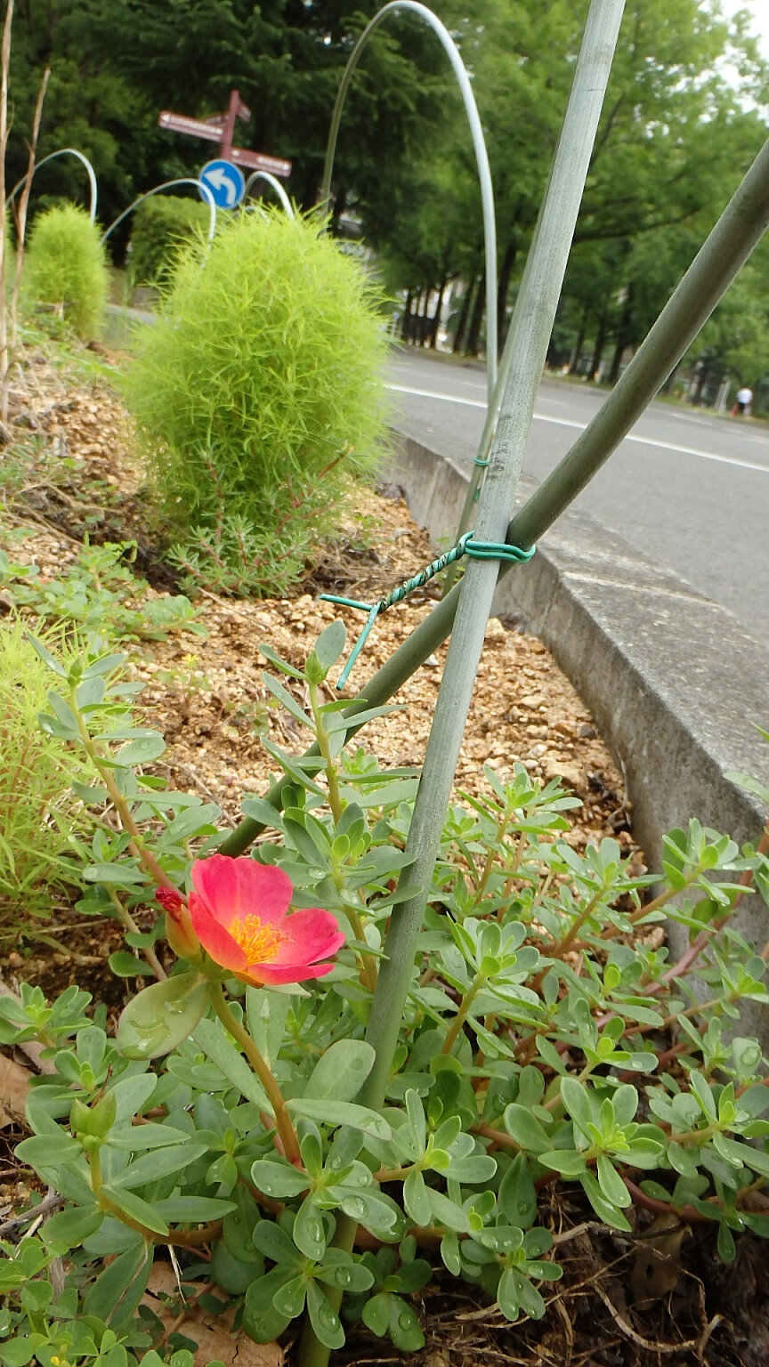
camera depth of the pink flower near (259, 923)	12 in
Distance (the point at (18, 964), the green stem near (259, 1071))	7 in
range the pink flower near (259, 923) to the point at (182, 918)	1 in
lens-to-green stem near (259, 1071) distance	12 in
